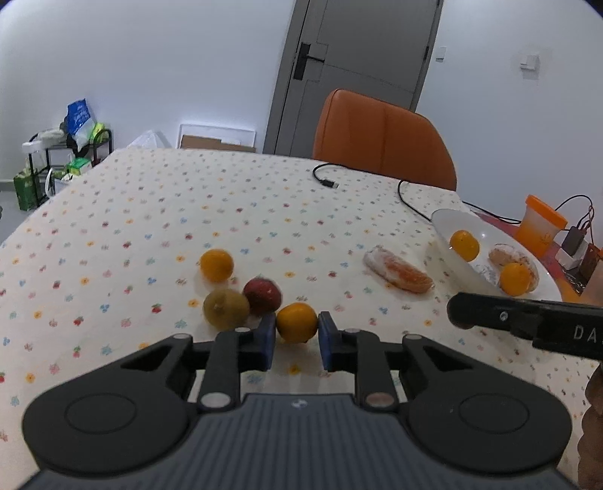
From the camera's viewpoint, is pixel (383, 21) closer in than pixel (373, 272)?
no
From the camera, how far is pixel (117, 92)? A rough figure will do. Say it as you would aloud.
one thousand two hundred twenty-three millimetres
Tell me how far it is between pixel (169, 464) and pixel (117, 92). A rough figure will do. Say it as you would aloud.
one thousand eight hundred ninety millimetres
